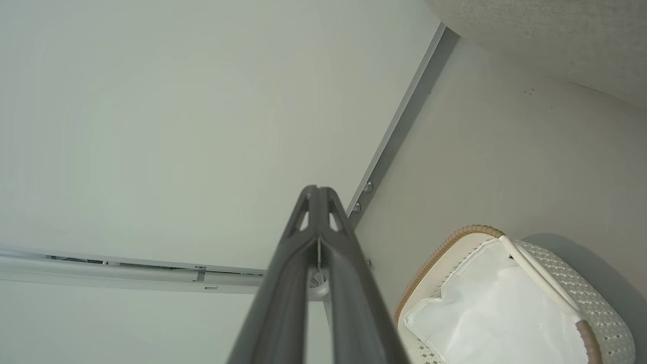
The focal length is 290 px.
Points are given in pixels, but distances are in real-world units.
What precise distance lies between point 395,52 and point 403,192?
1.191 ft

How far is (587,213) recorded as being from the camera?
40.4 cm

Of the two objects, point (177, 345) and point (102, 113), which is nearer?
point (102, 113)

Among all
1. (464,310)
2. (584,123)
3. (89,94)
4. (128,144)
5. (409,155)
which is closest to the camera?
(584,123)

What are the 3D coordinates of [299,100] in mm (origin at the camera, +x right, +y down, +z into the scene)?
(-58, -198, 679)

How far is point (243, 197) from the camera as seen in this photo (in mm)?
809

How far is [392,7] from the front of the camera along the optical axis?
1.961 ft

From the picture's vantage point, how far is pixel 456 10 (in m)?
0.313

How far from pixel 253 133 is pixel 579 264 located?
657 millimetres

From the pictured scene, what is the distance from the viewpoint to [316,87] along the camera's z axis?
670 millimetres

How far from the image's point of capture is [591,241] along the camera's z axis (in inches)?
15.57

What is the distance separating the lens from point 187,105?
2.073ft

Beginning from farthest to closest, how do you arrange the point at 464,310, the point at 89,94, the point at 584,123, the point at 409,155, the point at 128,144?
the point at 409,155 > the point at 128,144 > the point at 89,94 > the point at 464,310 > the point at 584,123

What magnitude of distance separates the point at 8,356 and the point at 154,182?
0.458 m

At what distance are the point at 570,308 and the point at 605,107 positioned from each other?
0.304 meters

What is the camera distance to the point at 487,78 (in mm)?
595

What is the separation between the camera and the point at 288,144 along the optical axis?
0.743 m

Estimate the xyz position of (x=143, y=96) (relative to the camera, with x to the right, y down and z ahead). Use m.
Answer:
(-0.401, -0.191, 0.599)

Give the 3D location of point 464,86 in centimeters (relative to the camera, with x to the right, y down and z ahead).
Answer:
(32.0, -21.8, 65.0)

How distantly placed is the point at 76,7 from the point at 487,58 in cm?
82.9

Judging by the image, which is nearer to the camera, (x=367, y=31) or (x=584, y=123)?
(x=584, y=123)

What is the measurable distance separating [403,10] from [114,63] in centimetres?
62.7

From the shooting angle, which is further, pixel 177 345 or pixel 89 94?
pixel 177 345
